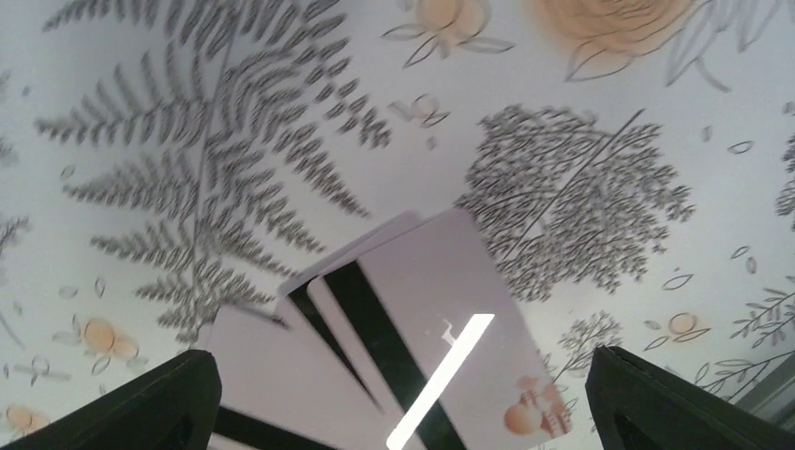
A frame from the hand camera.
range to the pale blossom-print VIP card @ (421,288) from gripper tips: 3.2 centimeters
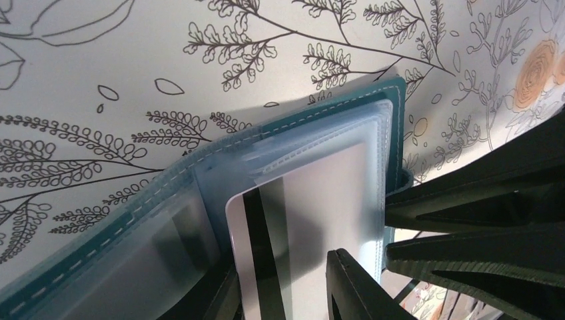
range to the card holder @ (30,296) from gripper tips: 6.8 centimeters
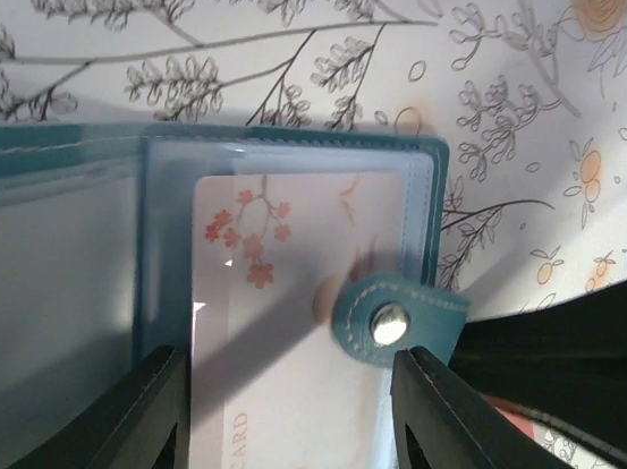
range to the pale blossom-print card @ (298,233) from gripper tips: 3.0 centimeters
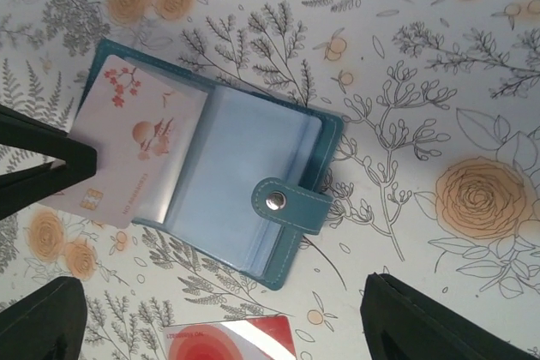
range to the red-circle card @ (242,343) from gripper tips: 14.3 centimeters
